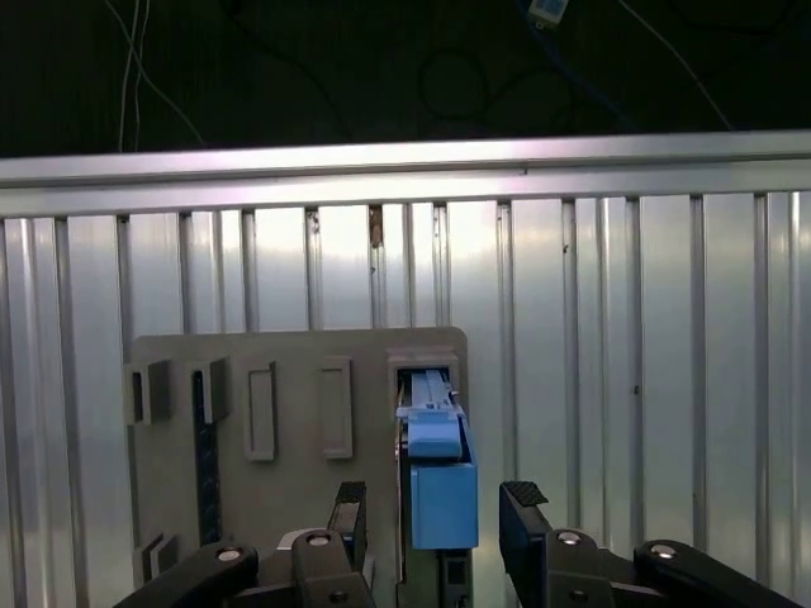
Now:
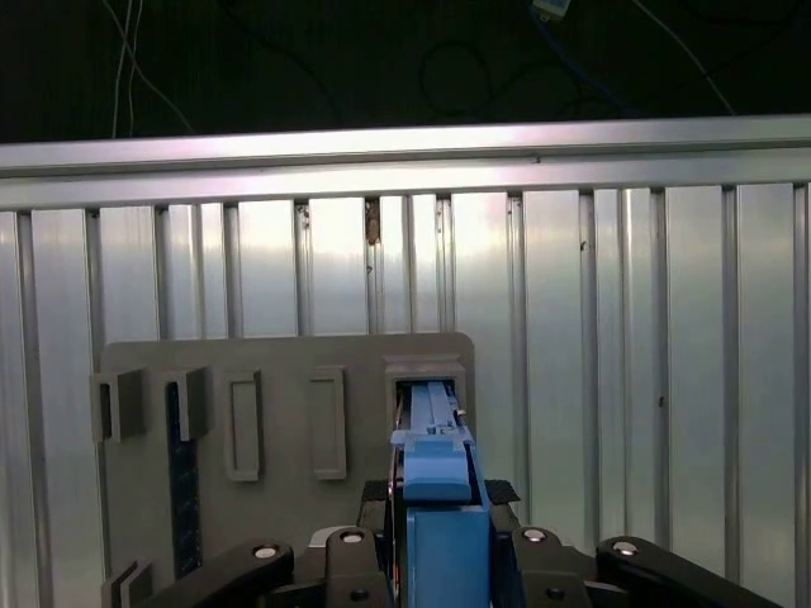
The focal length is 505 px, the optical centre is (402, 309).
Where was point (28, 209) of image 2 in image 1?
[65, 215]
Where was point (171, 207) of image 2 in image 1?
[194, 213]
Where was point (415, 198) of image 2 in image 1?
[414, 206]
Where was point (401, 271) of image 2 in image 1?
[401, 272]
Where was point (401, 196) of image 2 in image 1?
[401, 204]
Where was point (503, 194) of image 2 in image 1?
[494, 202]
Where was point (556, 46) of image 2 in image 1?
[552, 52]
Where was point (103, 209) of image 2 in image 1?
[132, 215]
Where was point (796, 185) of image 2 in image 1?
[757, 195]
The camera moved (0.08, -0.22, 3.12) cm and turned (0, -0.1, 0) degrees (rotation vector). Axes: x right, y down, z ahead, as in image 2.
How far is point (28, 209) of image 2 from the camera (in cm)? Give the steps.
Match in image 1: (65, 215)
Lens distortion: small
Without the rotation = (65, 215) rotated by (0, 0.1, 0) degrees = (66, 215)
Shift in x = 66 - 28 = 38 px
Pixels from centre = 66 - 402 = -336 px
Depth = (focal length * move right - pixels from centre * move ahead) / shift = (505 * 0.08 - (-336) * 3.12) / 38 = (40.4 - (-1048.32)) / 38 = 1088.72 / 38 = 28.7 cm
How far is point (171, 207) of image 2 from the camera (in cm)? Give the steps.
Match in image 1: (194, 213)
Lens distortion: small
Without the rotation = (194, 213) rotated by (0, 0.1, 0) degrees = (195, 213)
Shift in x = 195 - 171 = 24 px
Pixels from centre = 195 - 402 = -207 px
Depth = (focal length * move right - pixels from centre * move ahead) / shift = (505 * 0.08 - (-207) * 3.12) / 24 = (40.4 - (-645.84)) / 24 = 686.24 / 24 = 28.6 cm
